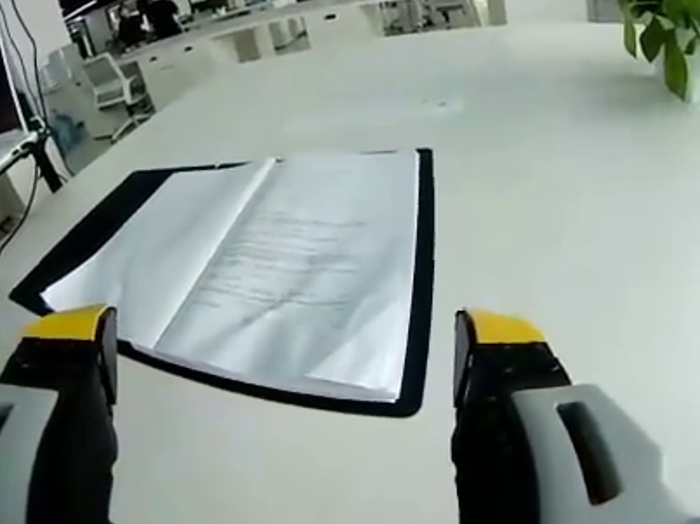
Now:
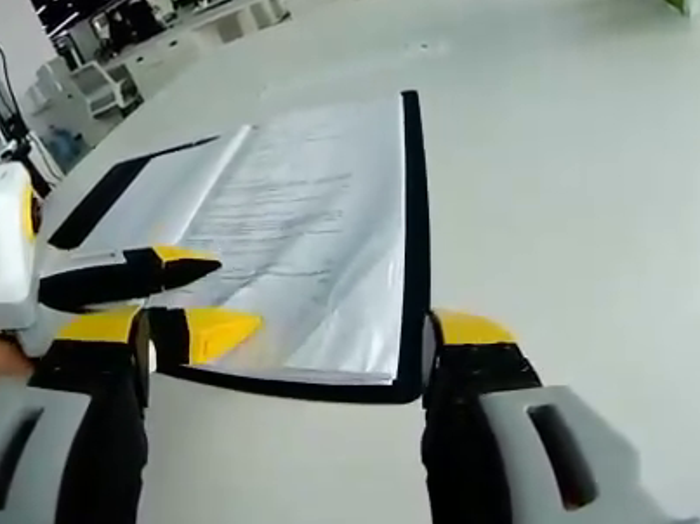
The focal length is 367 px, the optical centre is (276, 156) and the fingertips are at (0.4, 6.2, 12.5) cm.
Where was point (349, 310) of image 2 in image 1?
[363, 337]
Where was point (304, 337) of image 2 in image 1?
[324, 356]
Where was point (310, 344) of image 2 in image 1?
[329, 362]
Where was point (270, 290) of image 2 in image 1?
[294, 315]
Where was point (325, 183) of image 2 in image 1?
[345, 227]
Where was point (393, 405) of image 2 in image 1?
[397, 418]
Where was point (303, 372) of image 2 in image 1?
[322, 384]
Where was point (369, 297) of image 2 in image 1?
[380, 328]
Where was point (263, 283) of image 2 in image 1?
[288, 309]
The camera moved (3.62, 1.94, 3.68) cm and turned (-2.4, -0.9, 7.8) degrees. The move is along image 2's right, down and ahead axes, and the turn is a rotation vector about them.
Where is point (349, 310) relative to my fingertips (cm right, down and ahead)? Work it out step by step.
Same point in image 1: (363, 337)
Lens distortion: too large to triangulate
Depth by eye ≈ 17.9 cm
Right of the camera ≈ 3.9 cm
Down from the camera ≈ 8.1 cm
From the fingertips = (right, down, depth) - fingertips = (3.9, 8.1, 17.9) - (0.4, 6.2, 12.5) = (3.5, 1.9, 5.4) cm
Between the fingers? no
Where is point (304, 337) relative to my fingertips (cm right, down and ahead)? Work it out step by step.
Same point in image 1: (324, 356)
Lens distortion: too large to triangulate
Depth by eye ≈ 17.6 cm
Right of the camera ≈ 1.5 cm
Down from the camera ≈ 9.5 cm
From the fingertips = (right, down, depth) - fingertips = (1.5, 9.5, 17.6) - (0.4, 6.2, 12.5) = (1.1, 3.3, 5.1) cm
Between the fingers? no
